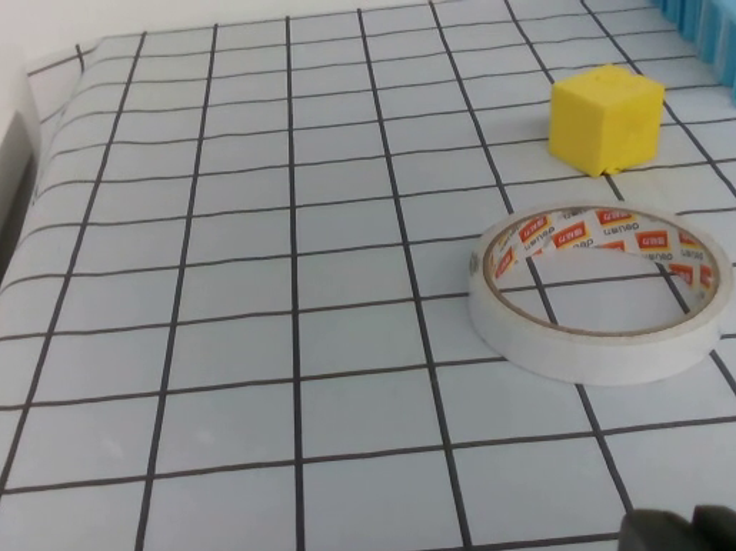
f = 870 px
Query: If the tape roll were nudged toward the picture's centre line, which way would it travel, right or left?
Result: Left.
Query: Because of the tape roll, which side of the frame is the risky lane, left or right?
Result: Right.
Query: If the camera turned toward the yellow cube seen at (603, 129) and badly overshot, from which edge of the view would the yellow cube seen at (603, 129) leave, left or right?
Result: Left.
